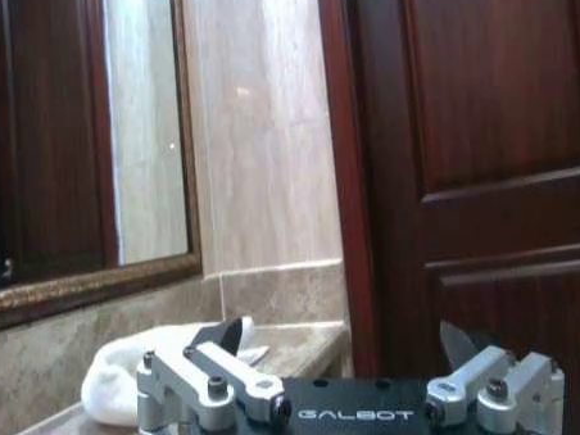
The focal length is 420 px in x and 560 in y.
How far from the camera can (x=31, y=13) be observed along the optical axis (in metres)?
1.670

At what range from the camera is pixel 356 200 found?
106.7cm

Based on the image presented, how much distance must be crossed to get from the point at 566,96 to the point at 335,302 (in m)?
0.688

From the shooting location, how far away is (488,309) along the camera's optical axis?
1.055m

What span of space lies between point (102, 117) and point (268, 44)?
0.603 meters

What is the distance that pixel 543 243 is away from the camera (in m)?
0.998

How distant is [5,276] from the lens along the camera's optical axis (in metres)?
1.700

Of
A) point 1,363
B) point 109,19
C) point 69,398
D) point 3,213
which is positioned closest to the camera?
point 1,363

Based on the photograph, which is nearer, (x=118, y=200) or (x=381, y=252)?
(x=381, y=252)

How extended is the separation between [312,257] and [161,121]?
1.943 feet

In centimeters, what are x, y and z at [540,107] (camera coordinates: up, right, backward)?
(20.6, 62.4, -99.2)

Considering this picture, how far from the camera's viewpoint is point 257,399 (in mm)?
132

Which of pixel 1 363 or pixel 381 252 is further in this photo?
pixel 381 252

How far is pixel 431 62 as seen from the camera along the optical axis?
109.6 centimetres

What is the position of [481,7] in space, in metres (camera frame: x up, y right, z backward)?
(0.412, 0.500, -1.043)

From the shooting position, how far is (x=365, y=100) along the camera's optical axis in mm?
1153

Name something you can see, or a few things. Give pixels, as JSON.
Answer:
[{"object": "towel", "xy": [131, 379]}]

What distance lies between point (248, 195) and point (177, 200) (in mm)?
243
